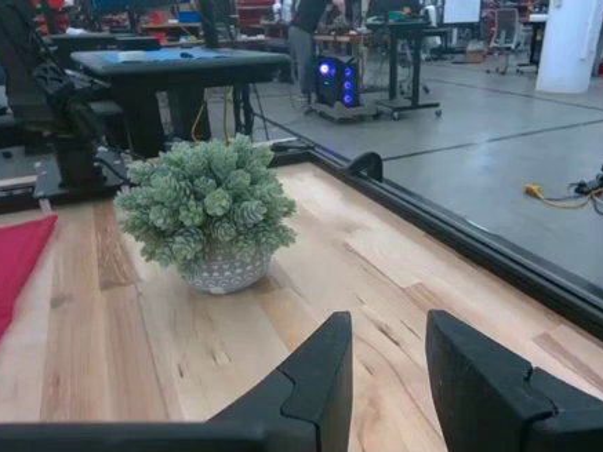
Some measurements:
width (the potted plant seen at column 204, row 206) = 12.7 centimeters.
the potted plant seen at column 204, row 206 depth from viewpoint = 35.4 centimeters.
